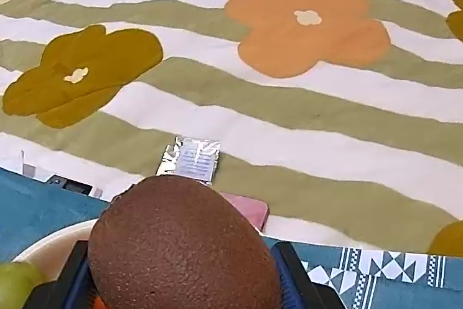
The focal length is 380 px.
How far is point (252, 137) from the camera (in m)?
0.503
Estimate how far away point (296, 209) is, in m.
0.422
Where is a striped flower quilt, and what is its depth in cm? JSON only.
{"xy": [243, 66], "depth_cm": 56.8}
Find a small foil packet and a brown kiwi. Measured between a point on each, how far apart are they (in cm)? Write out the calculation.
Small foil packet: pixel (190, 159), depth ≈ 49.0 cm
Brown kiwi: pixel (184, 275), depth ≈ 9.1 cm
Offset in the image plane ≈ 2.7 cm
Depth offset = 49.0 - 9.1 = 39.9 cm
Total distance = √(offset in the image plane² + depth offset²) = √(2.7² + 39.9²) = 40.0 cm
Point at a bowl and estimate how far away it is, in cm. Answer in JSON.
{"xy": [50, 250], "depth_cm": 21.4}
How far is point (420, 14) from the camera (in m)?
0.558
